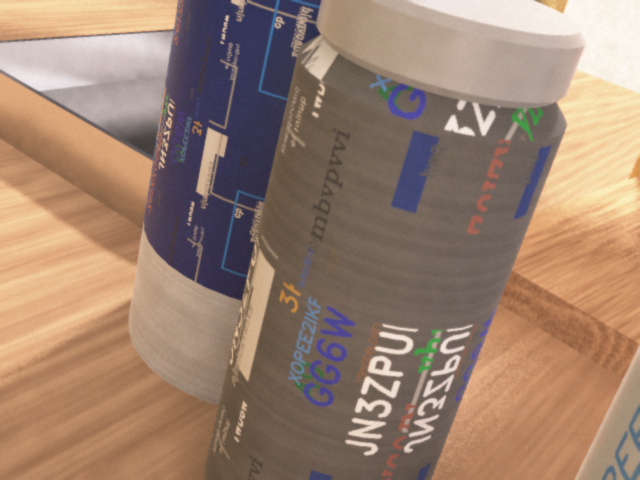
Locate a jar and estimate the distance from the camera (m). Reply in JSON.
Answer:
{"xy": [389, 233], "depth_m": 0.172}

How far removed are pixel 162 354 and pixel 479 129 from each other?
5.92 inches

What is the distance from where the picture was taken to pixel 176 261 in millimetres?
261

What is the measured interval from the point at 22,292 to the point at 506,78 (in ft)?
0.674

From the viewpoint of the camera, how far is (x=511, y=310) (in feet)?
1.232

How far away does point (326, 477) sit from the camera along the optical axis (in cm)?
20.1

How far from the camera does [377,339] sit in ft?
0.602

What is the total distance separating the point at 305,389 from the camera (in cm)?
19.3

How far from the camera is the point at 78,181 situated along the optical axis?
382 mm

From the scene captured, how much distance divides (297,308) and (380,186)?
0.118 ft

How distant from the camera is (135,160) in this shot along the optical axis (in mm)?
356

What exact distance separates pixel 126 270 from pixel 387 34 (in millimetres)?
198

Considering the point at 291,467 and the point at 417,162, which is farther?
the point at 291,467

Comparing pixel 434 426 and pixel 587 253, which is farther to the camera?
pixel 587 253

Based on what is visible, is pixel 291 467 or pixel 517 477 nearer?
pixel 291 467

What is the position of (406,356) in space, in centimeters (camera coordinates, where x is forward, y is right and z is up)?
(18.6, 1.9, -2.5)

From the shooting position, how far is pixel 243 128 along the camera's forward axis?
234 mm

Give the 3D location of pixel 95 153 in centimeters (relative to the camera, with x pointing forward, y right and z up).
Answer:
(37.0, -9.7, 3.7)
